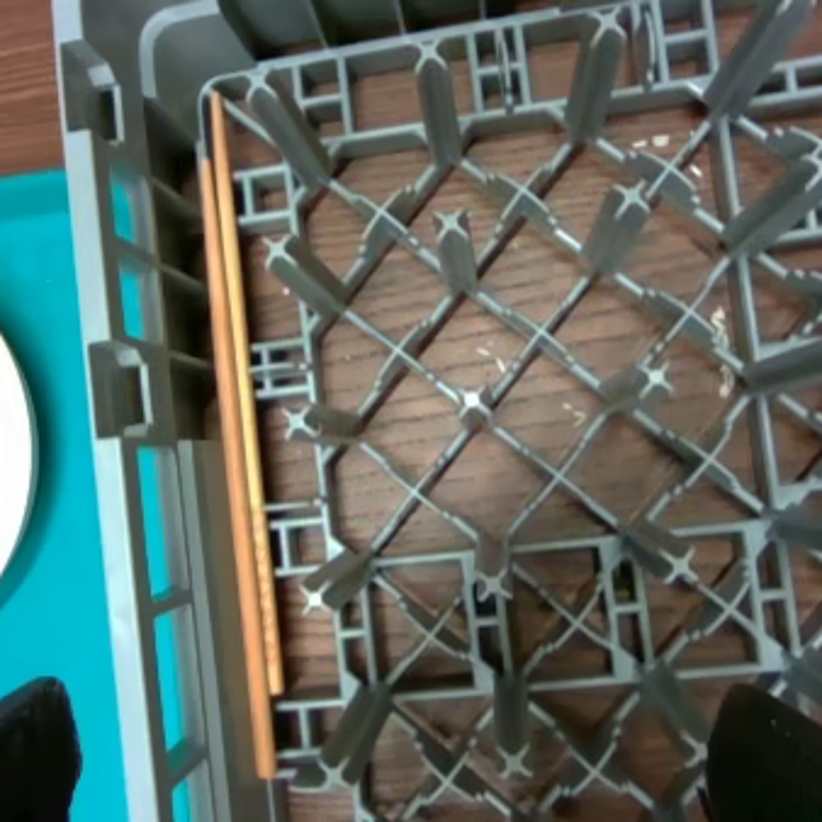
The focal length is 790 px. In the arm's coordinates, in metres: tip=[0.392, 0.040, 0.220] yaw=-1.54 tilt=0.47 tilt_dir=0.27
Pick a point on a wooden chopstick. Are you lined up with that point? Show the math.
Wooden chopstick: pixel (220, 130)
Going straight down, the gripper lands at: (456, 542)
Error right in the picture: about -0.095 m
Error up in the picture: about 0.163 m
Picture right, in the arm's axes = (cos(yaw), sin(yaw)) = (cos(-1.54), sin(-1.54)) = (0.031, -1.000)
Picture up, in the arm's axes = (-sin(yaw), cos(yaw)) = (1.000, 0.031)
Move = error right * picture right + error up * picture up = -0.095 * (0.031, -1.000) + 0.163 * (1.000, 0.031) = (0.160, 0.100) m
New position = tip + move = (0.392, 0.040) + (0.160, 0.100) = (0.552, 0.140) m
Distance to move = sqrt(0.160^2 + 0.100^2) = 0.189 m
Lined up (within 0.02 m)? 0.189 >= 0.02, so no
